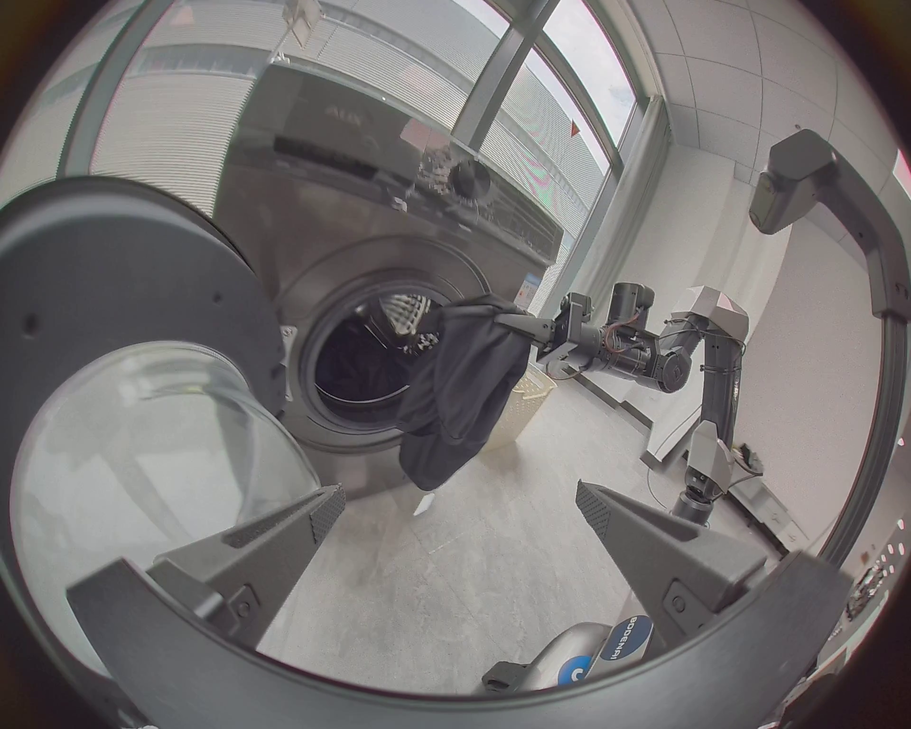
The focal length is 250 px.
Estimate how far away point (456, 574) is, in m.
0.538
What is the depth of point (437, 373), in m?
0.300
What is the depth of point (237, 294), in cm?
14.7
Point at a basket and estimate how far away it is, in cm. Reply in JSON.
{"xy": [526, 399], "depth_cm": 92.5}
